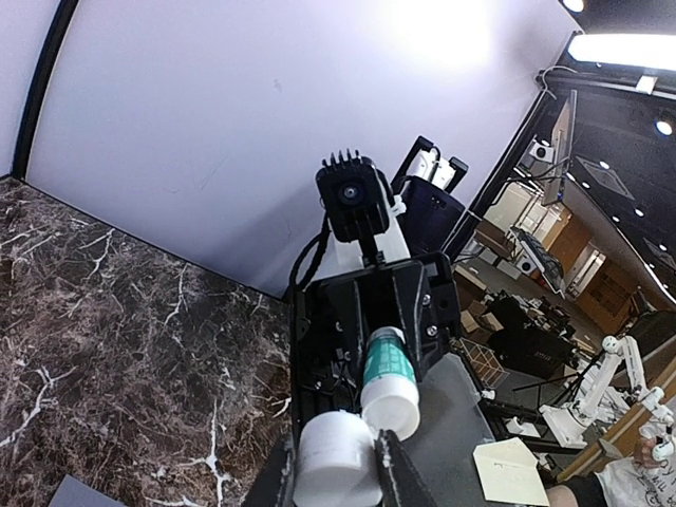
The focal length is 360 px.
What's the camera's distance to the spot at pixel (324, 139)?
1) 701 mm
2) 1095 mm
1)

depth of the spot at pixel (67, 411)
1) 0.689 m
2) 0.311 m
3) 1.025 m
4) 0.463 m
2)

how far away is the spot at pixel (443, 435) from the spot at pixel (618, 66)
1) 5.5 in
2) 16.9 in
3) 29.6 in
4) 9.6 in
3)

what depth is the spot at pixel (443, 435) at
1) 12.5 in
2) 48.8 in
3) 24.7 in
3)

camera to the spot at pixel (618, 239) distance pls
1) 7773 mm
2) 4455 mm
2)

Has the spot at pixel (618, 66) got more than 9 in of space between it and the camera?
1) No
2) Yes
2)

